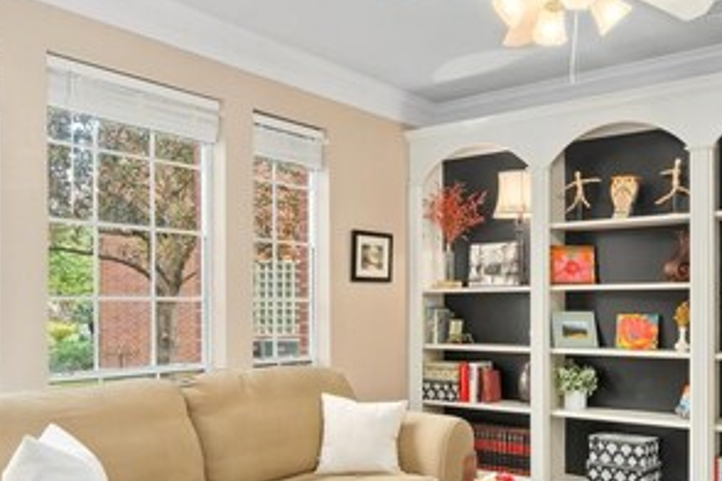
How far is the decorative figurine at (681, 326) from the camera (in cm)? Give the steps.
Endpoints: (682, 300), (682, 352)
Real span ≈ 29.9 cm
Span in the image = 352 - 300 = 52 px
Focal length ≈ 730 px
Depth = focal length * real span / span in the image = 730 * 29.9 / 52 = 419.8 cm
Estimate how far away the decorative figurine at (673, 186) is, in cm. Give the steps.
Endpoints: (680, 156), (669, 209)
Real span ≈ 31.7 cm
Span in the image = sqrt((680 - 669)^2 + (209 - 156)^2) = 54 px
Depth = focal length * real span / span in the image = 730 * 31.7 / 54 = 428.5 cm
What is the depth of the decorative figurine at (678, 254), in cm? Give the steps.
Endpoints: (679, 230), (678, 282)
Real span ≈ 29.8 cm
Span in the image = sqrt((679 - 678)^2 + (282 - 230)^2) = 52 px
Depth = focal length * real span / span in the image = 730 * 29.8 / 52 = 418.3 cm
